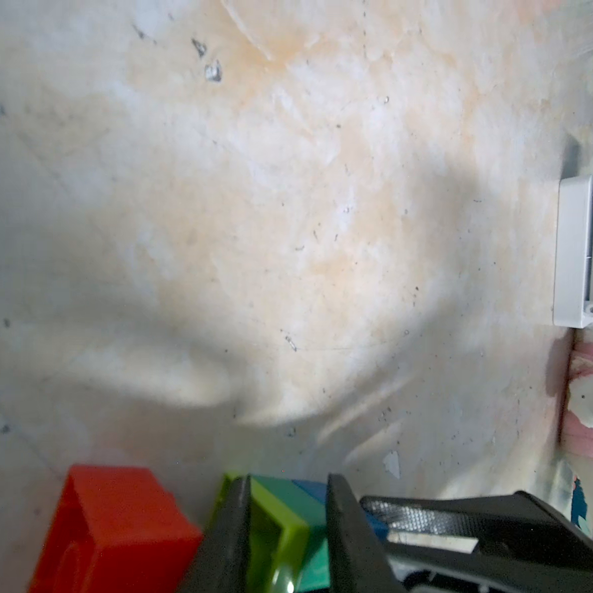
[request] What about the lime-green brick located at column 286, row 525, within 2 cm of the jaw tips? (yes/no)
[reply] Yes.
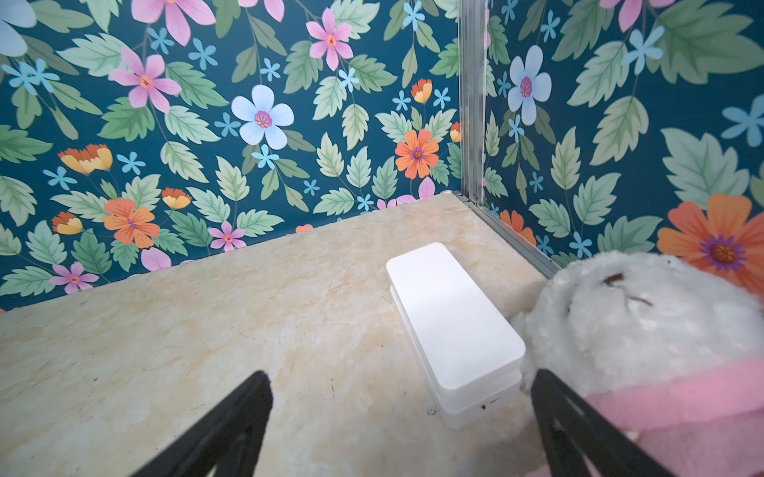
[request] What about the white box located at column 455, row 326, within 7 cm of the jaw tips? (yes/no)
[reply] No.
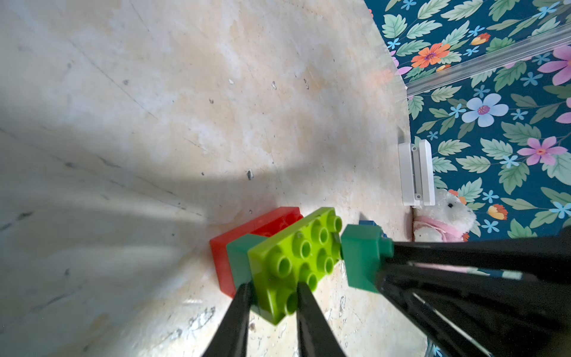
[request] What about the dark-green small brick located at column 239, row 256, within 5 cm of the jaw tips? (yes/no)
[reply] Yes.
